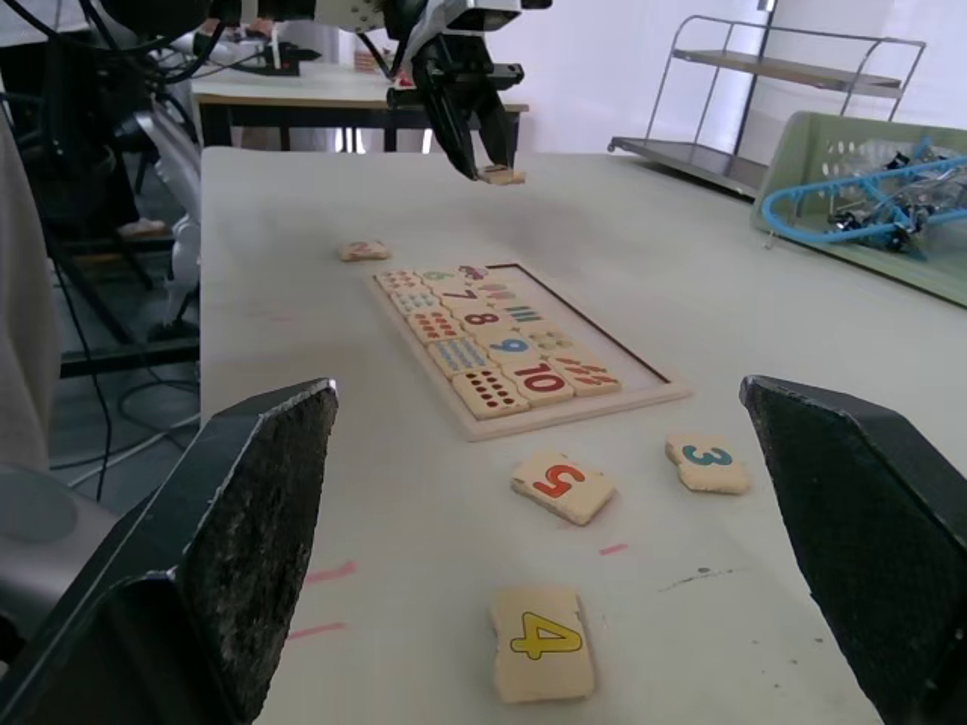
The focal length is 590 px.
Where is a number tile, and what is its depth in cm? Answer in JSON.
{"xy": [710, 468], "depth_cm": 24.4}
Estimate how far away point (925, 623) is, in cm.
6.2
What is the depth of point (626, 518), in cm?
22.3
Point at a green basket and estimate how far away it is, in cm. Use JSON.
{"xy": [818, 139], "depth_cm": 58.4}
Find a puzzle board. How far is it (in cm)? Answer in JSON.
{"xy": [515, 358], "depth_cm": 31.8}
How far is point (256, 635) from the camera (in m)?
0.07
